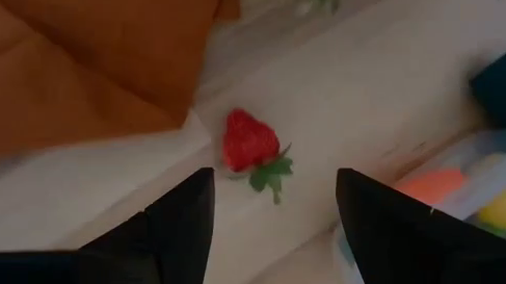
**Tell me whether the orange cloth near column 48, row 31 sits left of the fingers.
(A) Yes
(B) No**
A

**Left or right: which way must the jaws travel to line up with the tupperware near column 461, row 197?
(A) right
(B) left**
A

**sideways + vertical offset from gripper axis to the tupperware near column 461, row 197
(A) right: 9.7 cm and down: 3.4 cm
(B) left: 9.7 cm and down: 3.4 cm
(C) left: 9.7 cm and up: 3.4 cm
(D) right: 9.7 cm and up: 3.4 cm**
A

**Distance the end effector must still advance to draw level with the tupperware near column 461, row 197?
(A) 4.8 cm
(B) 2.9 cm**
A

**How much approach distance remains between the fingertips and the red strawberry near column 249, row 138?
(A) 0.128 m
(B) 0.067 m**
B

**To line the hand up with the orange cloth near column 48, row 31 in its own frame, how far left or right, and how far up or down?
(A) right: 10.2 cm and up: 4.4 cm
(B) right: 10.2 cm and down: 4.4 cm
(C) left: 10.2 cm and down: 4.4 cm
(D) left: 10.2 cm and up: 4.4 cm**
D

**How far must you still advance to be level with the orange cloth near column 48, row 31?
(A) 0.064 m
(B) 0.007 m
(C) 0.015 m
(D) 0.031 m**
A

